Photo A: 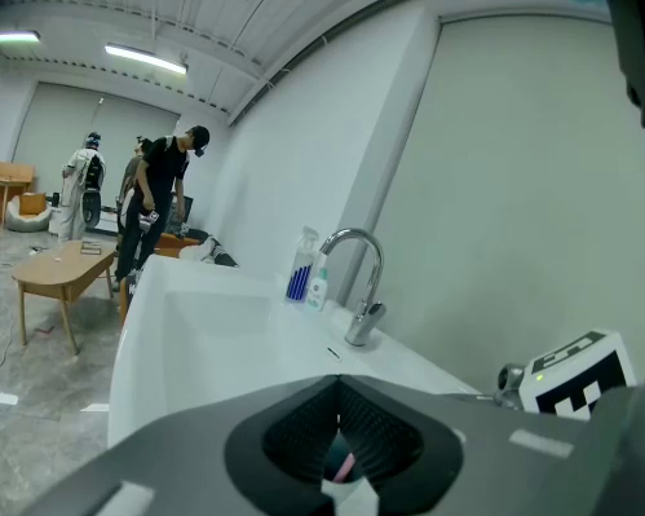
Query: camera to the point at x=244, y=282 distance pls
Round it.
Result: 65 cm
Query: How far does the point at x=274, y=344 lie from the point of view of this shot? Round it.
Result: 54 cm
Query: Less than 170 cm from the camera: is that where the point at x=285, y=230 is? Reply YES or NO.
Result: YES
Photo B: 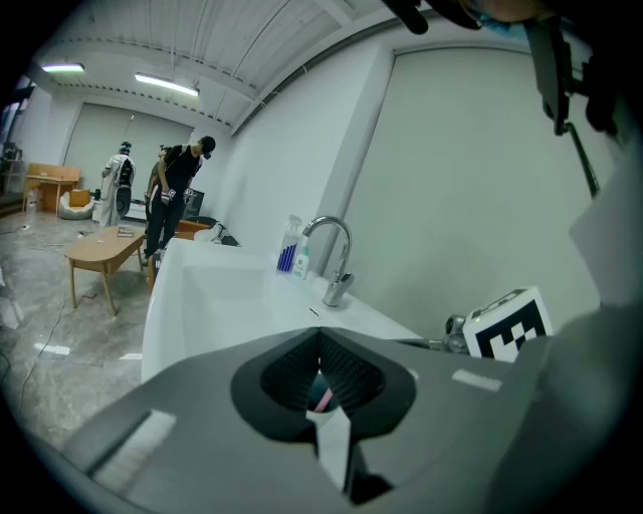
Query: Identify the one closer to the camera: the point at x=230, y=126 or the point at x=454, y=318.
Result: the point at x=454, y=318
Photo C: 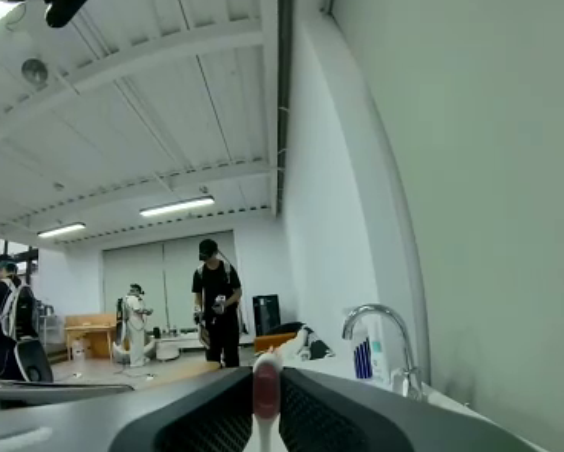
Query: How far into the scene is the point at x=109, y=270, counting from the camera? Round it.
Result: 445 cm
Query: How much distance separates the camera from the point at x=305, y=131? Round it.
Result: 152 cm
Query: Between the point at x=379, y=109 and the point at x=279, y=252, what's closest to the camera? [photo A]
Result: the point at x=379, y=109
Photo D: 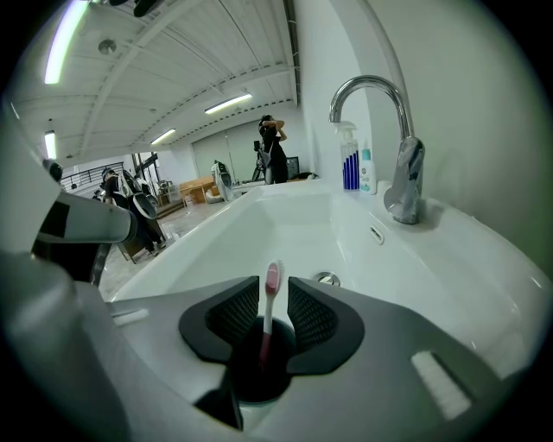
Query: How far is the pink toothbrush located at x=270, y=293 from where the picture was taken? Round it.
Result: 10 cm
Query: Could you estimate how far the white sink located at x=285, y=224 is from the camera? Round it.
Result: 52 cm
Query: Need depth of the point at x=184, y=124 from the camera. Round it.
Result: 322 cm
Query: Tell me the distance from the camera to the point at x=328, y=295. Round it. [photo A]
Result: 72 cm
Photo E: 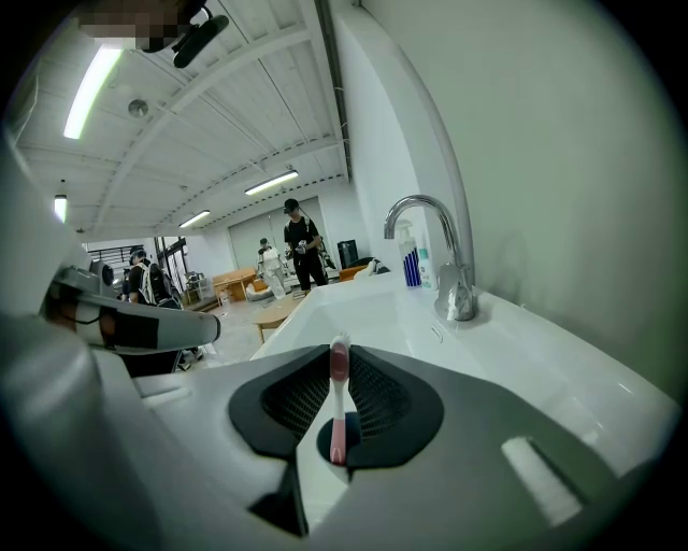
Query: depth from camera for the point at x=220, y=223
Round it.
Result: 449 cm
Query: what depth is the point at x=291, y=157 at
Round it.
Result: 257 cm
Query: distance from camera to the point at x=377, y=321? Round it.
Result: 58 cm
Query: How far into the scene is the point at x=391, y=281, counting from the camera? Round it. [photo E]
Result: 68 cm
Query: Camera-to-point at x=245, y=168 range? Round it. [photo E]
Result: 269 cm
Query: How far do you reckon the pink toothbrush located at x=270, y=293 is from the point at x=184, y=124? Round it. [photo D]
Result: 535 cm
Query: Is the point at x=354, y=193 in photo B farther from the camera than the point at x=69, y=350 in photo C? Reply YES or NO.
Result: NO
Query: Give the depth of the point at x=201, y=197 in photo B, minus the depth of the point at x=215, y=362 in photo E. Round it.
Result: 72 cm
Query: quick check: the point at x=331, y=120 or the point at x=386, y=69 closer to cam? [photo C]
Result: the point at x=386, y=69
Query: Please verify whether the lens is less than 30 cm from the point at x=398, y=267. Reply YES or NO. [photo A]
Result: NO
